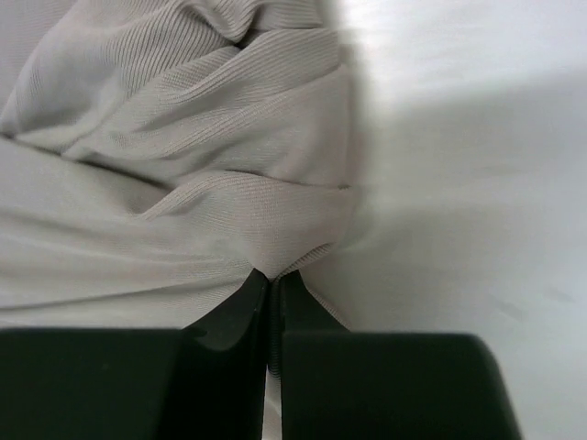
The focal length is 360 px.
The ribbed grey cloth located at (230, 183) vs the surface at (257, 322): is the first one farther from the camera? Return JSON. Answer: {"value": true}
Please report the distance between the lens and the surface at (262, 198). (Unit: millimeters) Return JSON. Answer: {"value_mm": 121}
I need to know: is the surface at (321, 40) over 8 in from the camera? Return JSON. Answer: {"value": false}
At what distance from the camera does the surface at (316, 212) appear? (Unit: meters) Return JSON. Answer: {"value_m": 0.125}
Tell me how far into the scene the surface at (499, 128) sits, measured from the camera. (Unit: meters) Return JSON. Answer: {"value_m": 0.106}
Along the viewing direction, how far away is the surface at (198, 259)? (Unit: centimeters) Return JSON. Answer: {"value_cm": 14.9}
